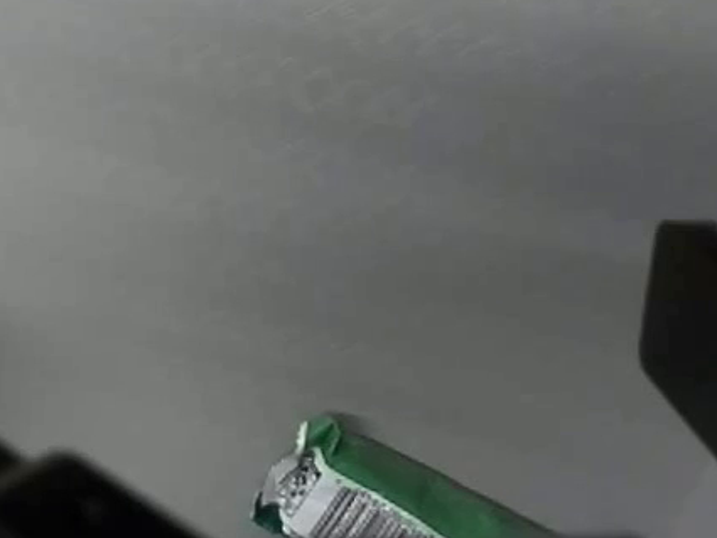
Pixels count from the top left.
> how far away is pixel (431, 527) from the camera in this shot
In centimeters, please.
Along the camera's viewing axis, pixel (431, 527) is 43.5 cm out.
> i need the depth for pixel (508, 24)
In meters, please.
The distance from the camera to pixel (508, 24) is 0.386 m.
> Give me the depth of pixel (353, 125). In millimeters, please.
Looking through the camera, pixel (353, 125) is about 400 mm away.
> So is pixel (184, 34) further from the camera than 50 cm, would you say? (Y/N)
N
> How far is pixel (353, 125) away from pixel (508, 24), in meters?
The Euclidean distance from pixel (353, 125) to pixel (508, 24) measures 0.056 m.
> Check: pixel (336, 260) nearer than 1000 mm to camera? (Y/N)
Y
